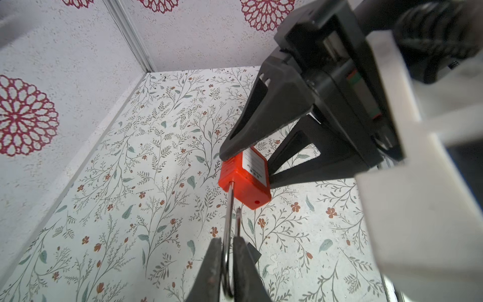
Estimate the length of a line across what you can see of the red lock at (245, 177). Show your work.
Real size ≈ 4.0 cm
Opposite edges: (234, 156), (261, 205)
Apparent size = √((261 − 234)² + (205 − 156)²) = 56 px
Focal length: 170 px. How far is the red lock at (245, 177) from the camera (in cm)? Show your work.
Distance from the camera = focal length × real size / apparent size = 170 × 4.0 / 56 = 12.1 cm
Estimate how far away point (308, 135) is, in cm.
14.2
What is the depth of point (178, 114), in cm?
55.1
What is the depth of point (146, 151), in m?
0.488
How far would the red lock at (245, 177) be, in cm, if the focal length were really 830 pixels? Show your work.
Distance from the camera = focal length × real size / apparent size = 830 × 4.0 / 56 = 59.3 cm
